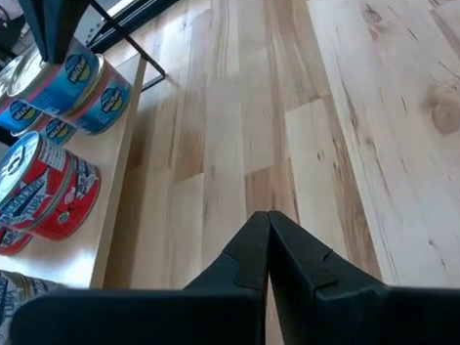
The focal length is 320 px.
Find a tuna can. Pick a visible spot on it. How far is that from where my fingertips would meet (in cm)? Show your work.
Where the fingertips would meet: at (270, 227), depth ≈ 11.0 cm
Tuna can: at (101, 107), depth ≈ 33.2 cm
Ahead = object depth - fingertip depth = 33.2 - 11.0 = 22.2 cm
Right of the fingertips ≈ -15.8 cm
Down from the fingertips ≈ -8.8 cm
Straight-line distance = sqrt(ahead^2 + right^2 + down^2) = sqrt(22.2^2 + (-15.8)^2 + (-8.8)^2) = 28.6 cm
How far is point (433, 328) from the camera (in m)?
0.036
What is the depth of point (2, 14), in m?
3.904
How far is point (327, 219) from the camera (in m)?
0.215
